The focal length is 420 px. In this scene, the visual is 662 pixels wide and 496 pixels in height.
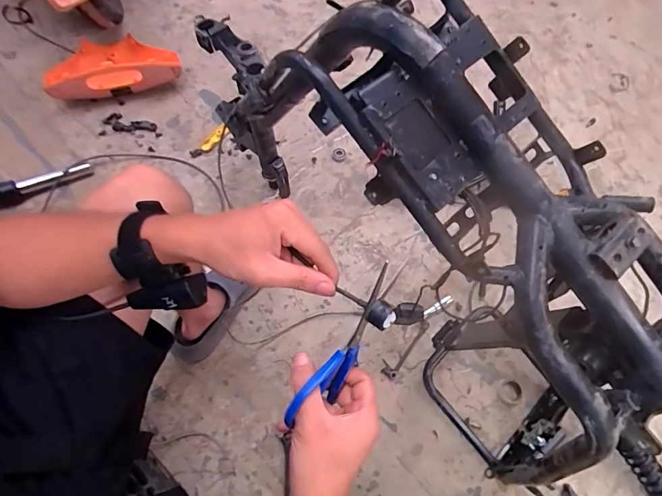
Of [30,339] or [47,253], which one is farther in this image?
[30,339]

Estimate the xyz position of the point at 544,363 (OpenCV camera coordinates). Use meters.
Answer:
(0.208, 0.112, 0.409)

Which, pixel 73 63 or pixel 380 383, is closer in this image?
pixel 380 383

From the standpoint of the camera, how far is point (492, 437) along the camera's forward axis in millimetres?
819

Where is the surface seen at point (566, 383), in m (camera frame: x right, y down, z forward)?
(0.229, 0.132, 0.409)

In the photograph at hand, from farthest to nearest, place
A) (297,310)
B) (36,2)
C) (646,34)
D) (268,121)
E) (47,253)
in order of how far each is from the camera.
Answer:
(646,34) > (36,2) > (297,310) > (268,121) > (47,253)

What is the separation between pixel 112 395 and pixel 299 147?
2.342ft

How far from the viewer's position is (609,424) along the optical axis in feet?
1.378

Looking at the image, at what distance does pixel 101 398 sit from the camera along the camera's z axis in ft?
1.452

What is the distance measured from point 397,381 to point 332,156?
0.536 m

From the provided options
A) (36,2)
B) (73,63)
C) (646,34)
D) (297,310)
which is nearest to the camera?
(297,310)

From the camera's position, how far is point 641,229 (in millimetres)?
421

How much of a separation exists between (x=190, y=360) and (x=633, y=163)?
46.27 inches

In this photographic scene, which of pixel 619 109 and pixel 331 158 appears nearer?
pixel 331 158

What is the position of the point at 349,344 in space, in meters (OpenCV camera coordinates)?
(0.016, 0.080, 0.348)

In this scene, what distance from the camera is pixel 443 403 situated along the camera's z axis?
75.5cm

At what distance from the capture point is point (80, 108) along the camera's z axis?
999mm

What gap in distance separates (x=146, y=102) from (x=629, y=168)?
1229mm

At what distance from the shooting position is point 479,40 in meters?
0.452

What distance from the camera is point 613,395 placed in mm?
403

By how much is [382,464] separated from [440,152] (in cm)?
61.1

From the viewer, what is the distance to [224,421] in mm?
775

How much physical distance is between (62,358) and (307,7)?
1163mm
